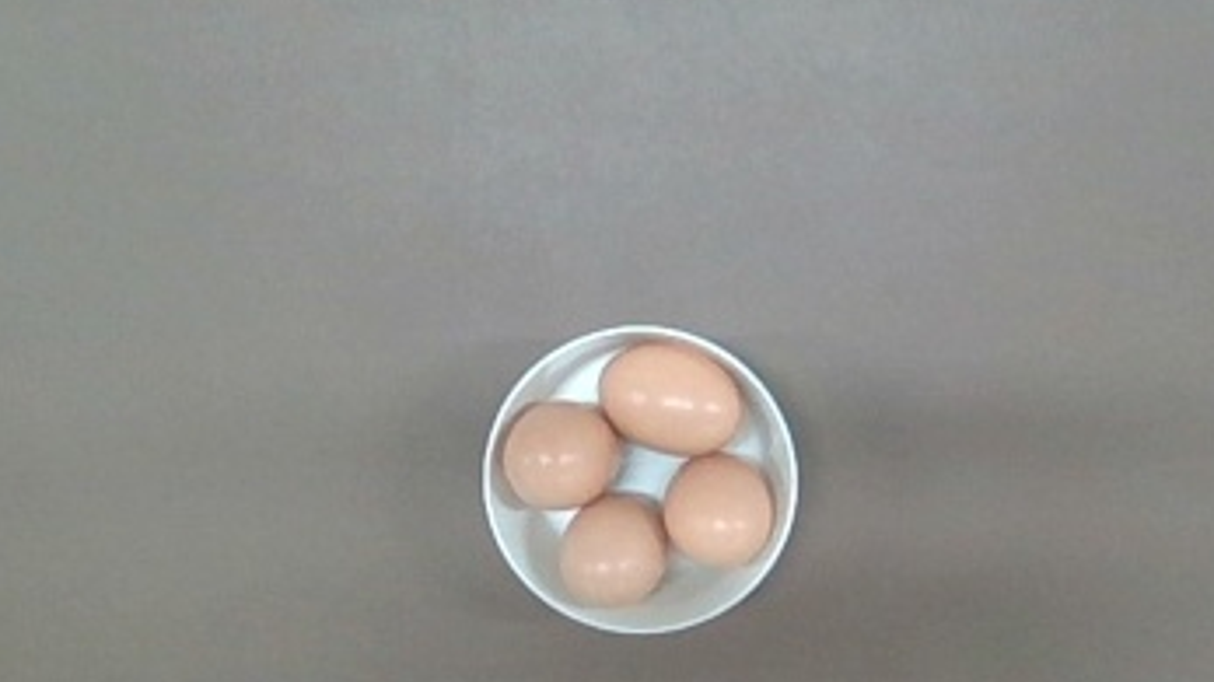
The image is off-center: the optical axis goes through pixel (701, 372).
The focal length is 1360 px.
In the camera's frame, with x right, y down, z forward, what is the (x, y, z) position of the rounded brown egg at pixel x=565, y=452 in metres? -0.052, 0.030, 0.512
